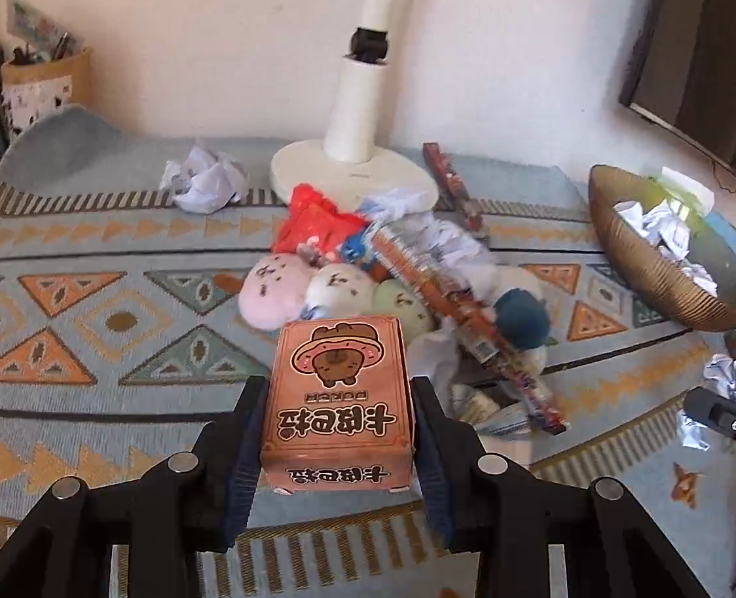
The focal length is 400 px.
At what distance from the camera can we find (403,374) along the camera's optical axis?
11.5 cm

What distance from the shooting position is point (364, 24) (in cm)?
28.9

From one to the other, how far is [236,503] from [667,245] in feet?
1.48

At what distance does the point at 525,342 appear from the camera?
229 mm

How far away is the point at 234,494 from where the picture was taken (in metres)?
0.07

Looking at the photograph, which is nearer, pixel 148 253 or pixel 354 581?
pixel 354 581

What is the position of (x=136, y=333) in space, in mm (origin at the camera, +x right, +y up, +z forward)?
(-130, -21, 201)

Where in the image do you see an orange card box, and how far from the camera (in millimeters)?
[338, 407], 106 millimeters

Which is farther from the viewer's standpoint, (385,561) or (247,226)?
(247,226)

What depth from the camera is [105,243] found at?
0.24 meters

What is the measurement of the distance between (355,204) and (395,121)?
0.18m

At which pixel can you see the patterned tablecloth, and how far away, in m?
(78, 344), 0.183 m

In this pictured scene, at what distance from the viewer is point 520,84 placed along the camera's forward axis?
43.1 cm

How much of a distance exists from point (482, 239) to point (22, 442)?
361 millimetres

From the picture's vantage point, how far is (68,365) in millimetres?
172

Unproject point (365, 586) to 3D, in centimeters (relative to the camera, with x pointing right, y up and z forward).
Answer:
(0.2, -12.0, 13.8)

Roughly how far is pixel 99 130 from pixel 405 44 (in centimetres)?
32.6

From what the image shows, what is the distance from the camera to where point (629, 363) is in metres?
0.28

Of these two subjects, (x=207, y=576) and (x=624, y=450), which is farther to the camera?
(x=624, y=450)
